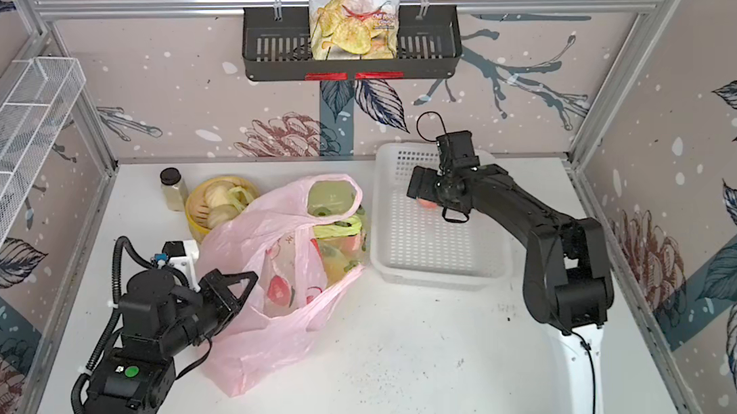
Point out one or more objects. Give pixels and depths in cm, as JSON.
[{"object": "spice jar pale contents", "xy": [172, 181], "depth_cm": 106.3}, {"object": "Chuba cassava chips bag", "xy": [355, 7], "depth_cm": 87.0}, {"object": "horizontal aluminium rail", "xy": [522, 1], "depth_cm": 95.5}, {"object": "black wire shelf basket", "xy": [277, 42], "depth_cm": 95.8}]
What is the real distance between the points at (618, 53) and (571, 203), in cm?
34.3
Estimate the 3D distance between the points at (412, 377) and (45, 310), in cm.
74.1
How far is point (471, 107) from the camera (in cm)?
119.9
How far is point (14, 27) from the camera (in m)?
0.931
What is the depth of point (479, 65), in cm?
111.0
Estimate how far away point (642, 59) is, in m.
1.025
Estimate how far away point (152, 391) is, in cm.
56.9
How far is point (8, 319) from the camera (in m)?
0.890
